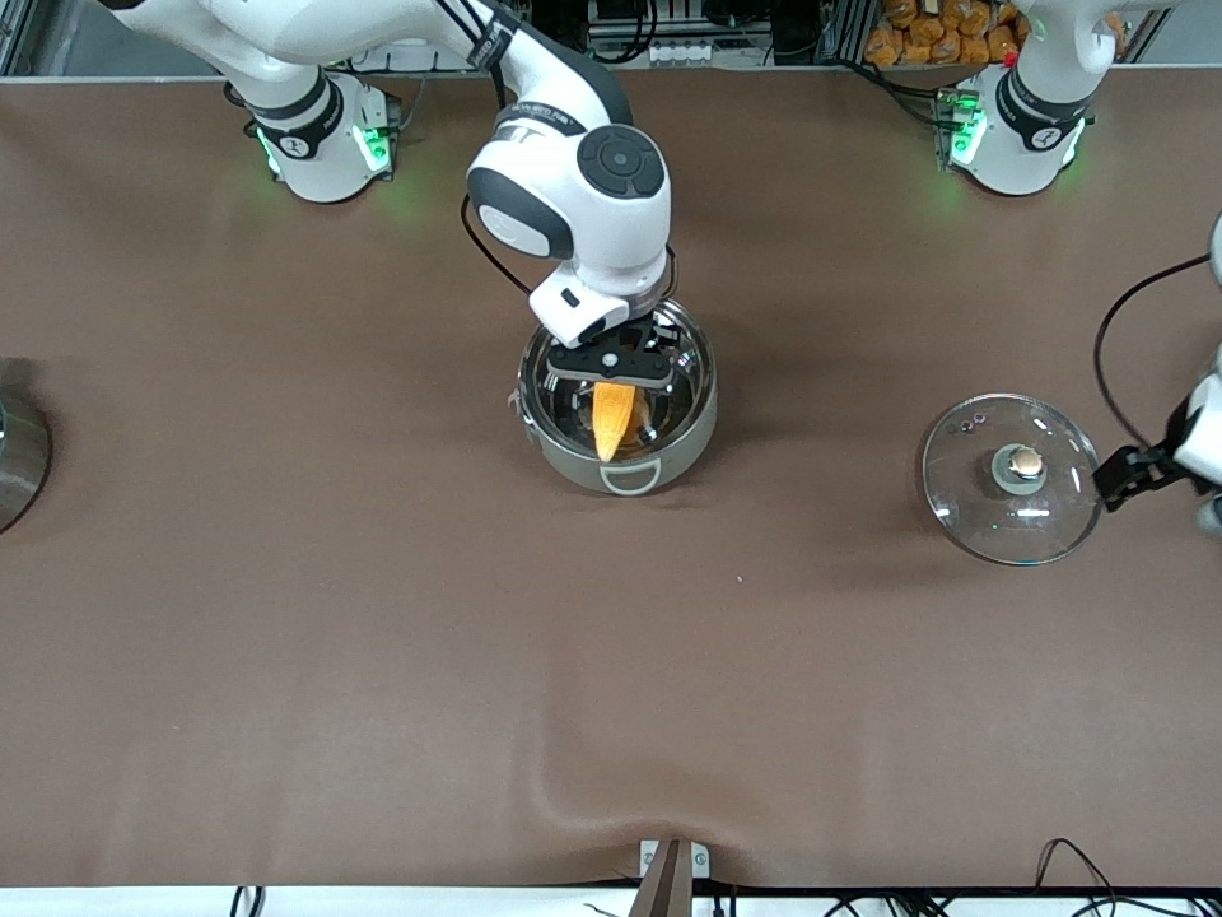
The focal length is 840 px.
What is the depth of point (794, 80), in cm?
132.5
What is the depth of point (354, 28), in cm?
65.1
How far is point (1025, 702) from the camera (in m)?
1.007
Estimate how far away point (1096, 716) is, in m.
1.000
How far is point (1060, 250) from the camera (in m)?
1.217
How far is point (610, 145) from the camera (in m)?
0.646
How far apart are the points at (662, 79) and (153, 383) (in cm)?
88.3
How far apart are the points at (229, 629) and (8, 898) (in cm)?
36.7
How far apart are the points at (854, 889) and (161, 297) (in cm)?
122.3
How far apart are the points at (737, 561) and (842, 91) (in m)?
0.785
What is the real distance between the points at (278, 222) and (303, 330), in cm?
19.4
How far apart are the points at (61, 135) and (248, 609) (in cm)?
86.2
